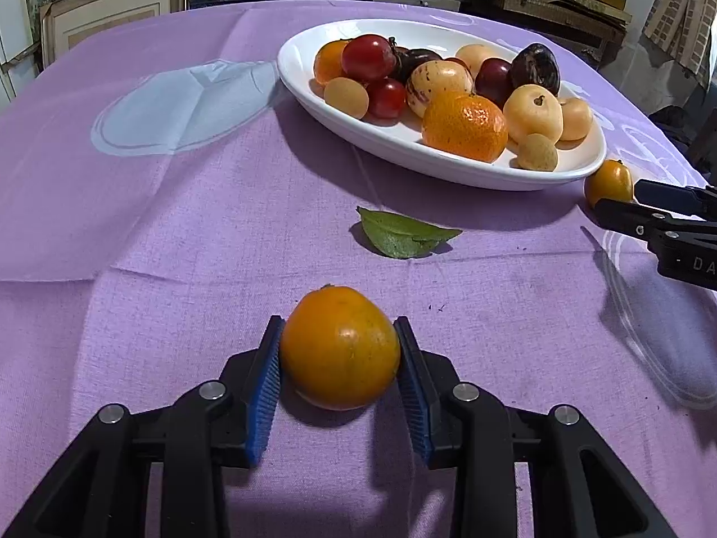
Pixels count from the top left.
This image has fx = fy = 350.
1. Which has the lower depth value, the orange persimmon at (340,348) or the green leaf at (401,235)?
orange persimmon
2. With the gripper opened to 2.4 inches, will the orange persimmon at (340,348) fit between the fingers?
Yes.
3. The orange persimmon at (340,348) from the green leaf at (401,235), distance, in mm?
80
